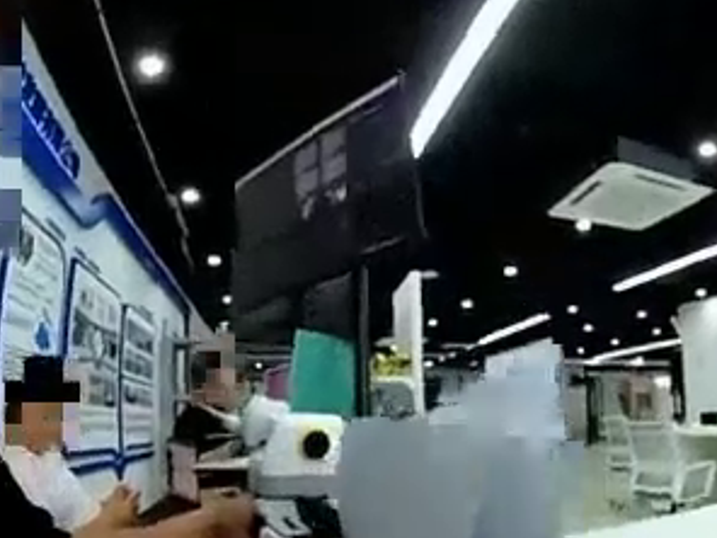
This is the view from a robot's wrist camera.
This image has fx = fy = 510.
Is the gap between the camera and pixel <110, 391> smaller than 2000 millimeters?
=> no
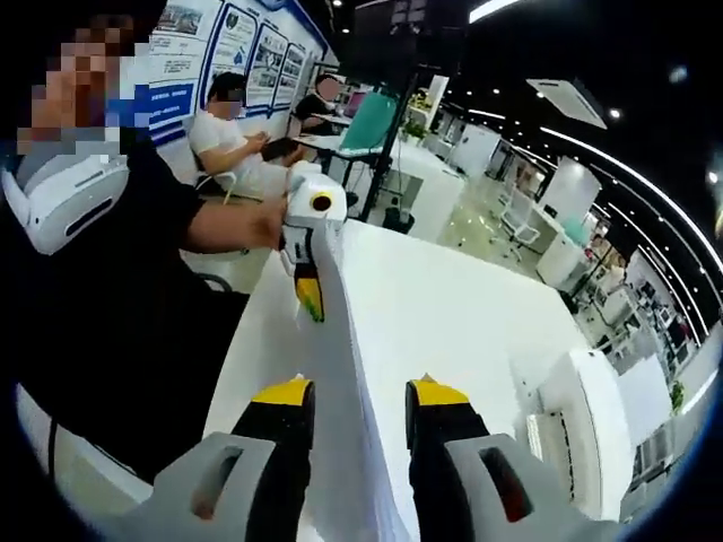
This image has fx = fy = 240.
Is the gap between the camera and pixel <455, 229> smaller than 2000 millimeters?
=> no
